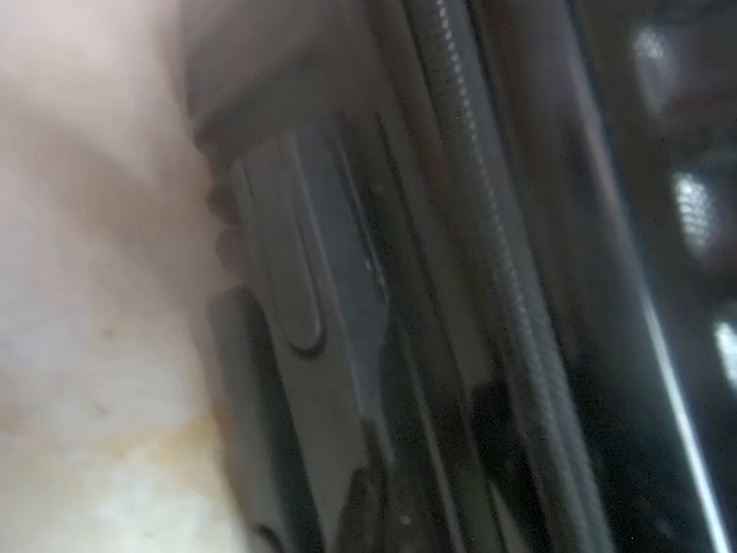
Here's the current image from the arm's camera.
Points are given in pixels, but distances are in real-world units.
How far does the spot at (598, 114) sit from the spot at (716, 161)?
0.7 inches.
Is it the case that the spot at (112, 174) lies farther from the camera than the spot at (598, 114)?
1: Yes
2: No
1
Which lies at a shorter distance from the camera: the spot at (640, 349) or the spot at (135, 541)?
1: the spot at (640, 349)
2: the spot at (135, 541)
1
